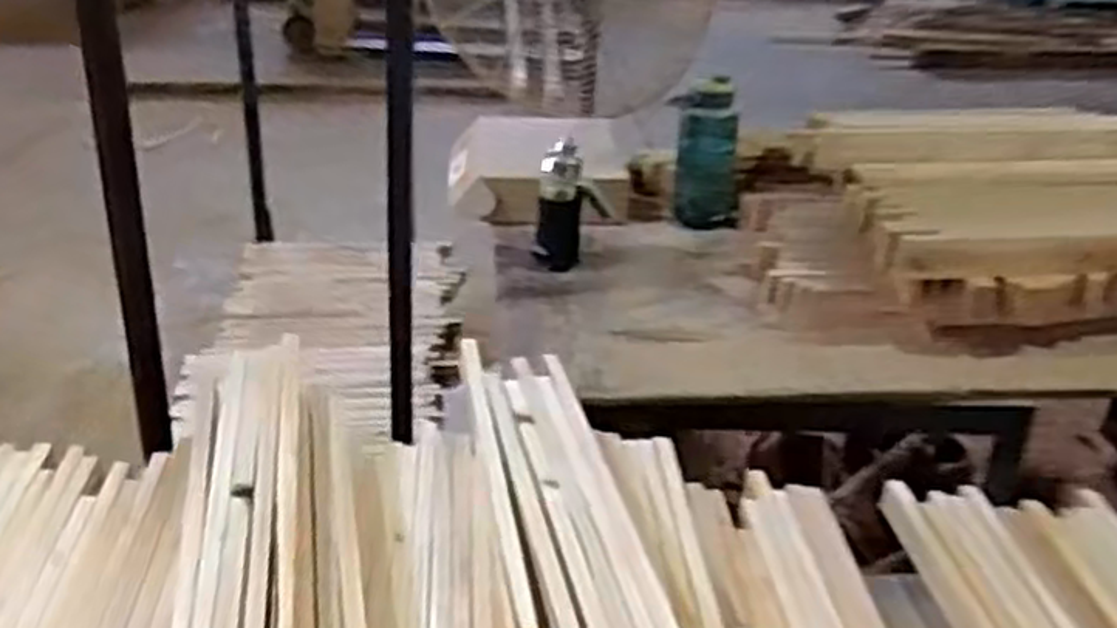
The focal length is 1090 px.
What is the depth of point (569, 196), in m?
1.65
